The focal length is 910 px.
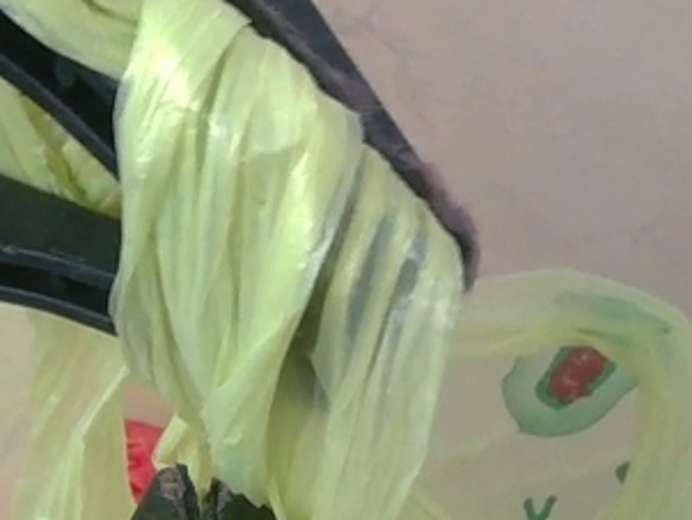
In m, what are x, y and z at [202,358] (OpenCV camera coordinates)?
(-0.014, 0.010, 0.090)

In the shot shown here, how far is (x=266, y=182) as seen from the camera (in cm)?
8.3

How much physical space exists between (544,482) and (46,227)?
0.291 metres

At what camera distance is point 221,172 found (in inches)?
3.22

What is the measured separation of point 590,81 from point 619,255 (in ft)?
0.394

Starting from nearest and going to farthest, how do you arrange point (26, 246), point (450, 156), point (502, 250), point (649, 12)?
1. point (26, 246)
2. point (502, 250)
3. point (450, 156)
4. point (649, 12)

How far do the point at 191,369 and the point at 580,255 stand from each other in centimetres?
35.7

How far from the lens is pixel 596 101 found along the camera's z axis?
19.34 inches

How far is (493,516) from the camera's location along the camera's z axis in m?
0.355

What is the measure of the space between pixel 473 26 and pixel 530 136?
10.0 cm

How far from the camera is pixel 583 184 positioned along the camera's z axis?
0.456m

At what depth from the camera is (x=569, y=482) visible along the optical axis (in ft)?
1.183

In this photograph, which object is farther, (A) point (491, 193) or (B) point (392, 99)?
(B) point (392, 99)

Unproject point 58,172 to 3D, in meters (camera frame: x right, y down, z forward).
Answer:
(-0.037, -0.011, 0.111)

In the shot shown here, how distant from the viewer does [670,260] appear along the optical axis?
1.385 ft

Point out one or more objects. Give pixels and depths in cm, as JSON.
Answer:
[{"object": "knot", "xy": [244, 195], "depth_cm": 8.4}]

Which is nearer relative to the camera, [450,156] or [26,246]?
[26,246]

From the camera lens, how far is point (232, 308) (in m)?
0.089
